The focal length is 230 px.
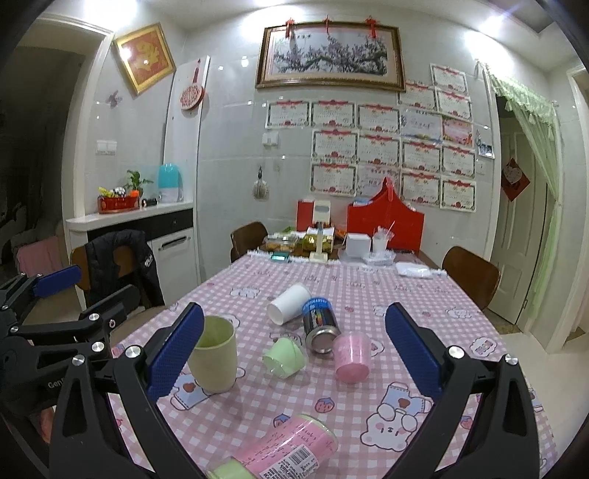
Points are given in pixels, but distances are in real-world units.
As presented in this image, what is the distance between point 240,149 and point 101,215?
970 mm

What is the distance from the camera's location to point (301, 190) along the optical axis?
1.375m

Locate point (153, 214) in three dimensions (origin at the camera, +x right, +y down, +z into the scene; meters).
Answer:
(-0.833, -0.153, 1.169)

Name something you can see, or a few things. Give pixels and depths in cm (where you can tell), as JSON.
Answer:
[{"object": "blue can", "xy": [319, 324], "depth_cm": 37.5}, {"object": "pink cup", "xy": [352, 356], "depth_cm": 30.6}, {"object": "pink can", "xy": [284, 448]}, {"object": "small green cup", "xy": [284, 357], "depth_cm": 30.8}, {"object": "white paper cup", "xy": [289, 304], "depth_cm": 46.9}]

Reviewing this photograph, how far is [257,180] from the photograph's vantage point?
1424mm

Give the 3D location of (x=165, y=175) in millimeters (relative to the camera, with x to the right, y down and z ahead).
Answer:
(-913, -461, 1396)

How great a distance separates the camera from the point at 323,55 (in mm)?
1118

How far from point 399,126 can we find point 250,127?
3.133ft

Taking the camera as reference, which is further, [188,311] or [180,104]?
[180,104]

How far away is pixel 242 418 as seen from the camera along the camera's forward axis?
23.4 cm

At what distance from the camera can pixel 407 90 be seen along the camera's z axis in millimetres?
1072

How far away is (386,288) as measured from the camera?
0.662 metres

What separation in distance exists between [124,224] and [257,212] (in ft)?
2.746

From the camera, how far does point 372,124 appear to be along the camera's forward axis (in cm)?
118.5

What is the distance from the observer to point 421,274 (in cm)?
74.1

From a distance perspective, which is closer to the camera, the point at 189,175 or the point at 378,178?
the point at 378,178

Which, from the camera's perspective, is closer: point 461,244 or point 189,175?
point 461,244

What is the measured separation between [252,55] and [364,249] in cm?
153.2
